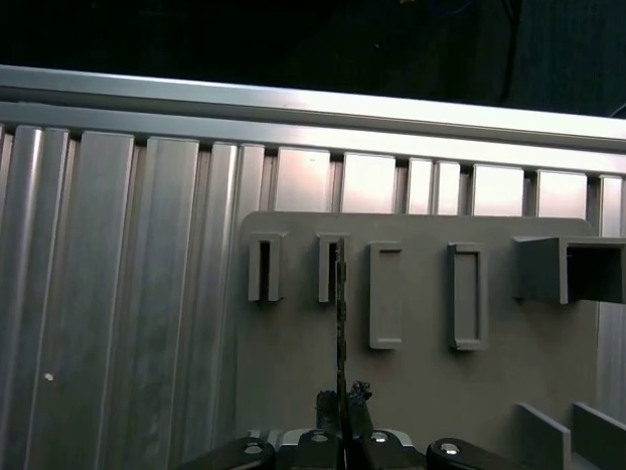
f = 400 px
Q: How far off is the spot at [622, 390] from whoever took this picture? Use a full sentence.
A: As far as I can tell, the spot at [622, 390] is 23.2 cm from the camera.
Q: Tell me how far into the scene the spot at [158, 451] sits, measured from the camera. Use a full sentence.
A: From the lens, the spot at [158, 451] is about 22.5 cm away.
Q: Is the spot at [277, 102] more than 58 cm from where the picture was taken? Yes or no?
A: No.
